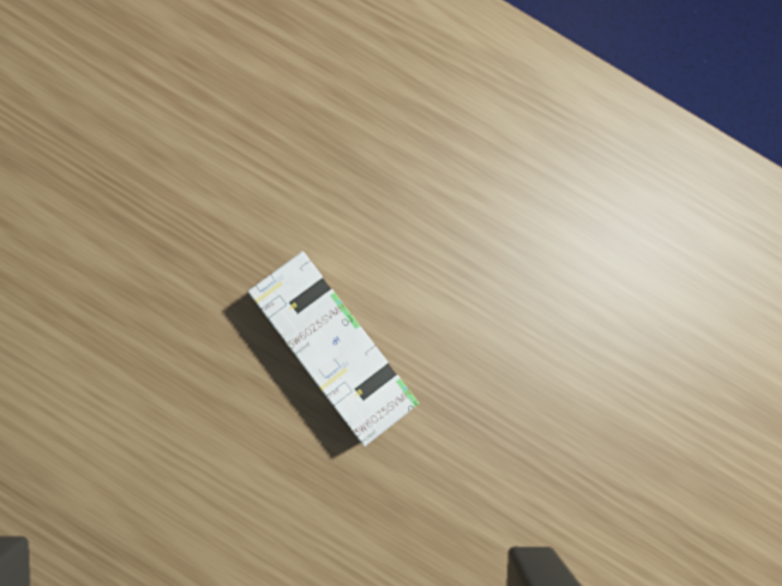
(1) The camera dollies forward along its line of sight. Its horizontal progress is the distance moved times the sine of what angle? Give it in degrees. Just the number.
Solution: 11
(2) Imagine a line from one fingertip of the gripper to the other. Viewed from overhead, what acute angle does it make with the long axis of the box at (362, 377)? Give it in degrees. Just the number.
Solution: 51
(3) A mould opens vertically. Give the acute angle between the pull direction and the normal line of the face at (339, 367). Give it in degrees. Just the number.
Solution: 0
